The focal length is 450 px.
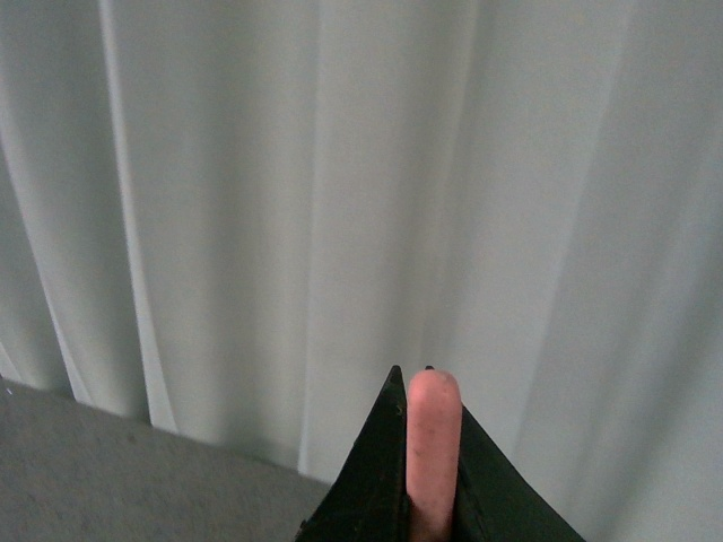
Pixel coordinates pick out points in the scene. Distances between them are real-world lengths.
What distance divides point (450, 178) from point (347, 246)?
0.099 m

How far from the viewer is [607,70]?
0.921ft

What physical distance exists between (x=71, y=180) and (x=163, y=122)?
0.493 feet

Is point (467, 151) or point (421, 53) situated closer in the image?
point (421, 53)

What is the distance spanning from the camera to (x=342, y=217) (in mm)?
352

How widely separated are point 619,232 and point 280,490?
415mm

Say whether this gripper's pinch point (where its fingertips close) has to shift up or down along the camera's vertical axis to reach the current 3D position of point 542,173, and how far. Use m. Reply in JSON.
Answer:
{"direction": "up", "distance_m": 0.094}

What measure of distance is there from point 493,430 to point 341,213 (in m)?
0.244

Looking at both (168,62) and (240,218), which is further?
(240,218)

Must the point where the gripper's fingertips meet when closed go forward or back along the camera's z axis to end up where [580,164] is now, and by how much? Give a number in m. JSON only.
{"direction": "forward", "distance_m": 0.200}

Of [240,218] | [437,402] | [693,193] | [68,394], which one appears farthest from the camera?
[68,394]

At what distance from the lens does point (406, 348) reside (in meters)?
0.435

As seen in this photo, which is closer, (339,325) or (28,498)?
(339,325)

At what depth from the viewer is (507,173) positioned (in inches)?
12.74

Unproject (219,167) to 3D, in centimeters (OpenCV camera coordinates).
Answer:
(-12.6, -9.7, 39.8)

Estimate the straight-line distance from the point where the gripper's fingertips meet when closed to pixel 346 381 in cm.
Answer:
34.5

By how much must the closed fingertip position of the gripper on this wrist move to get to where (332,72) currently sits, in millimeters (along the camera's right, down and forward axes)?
(-28, -163, 208)

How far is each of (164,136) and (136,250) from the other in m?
0.114

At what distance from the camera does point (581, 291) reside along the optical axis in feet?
1.100

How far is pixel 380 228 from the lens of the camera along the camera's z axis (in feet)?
1.173

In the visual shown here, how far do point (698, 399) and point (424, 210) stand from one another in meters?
0.265

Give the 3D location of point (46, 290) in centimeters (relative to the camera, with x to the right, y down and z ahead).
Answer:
(-35.5, 1.6, 50.1)

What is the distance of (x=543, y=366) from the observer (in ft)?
1.207

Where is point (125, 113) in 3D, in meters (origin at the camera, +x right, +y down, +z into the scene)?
(-0.191, -0.132, 0.360)

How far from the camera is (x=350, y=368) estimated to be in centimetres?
42.7

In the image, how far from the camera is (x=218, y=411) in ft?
1.770

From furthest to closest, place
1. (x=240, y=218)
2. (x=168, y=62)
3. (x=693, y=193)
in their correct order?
(x=240, y=218) → (x=168, y=62) → (x=693, y=193)
